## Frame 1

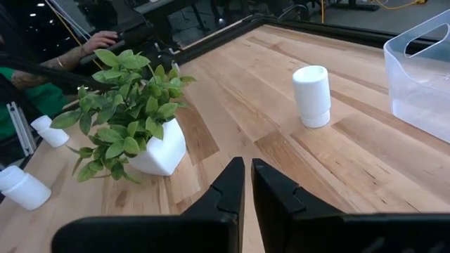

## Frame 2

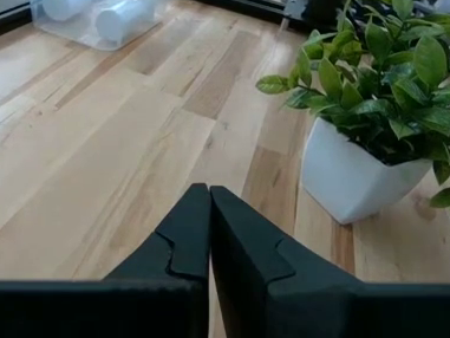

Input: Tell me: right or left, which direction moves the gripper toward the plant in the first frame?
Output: left
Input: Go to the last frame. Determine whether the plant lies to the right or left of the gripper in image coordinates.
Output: right
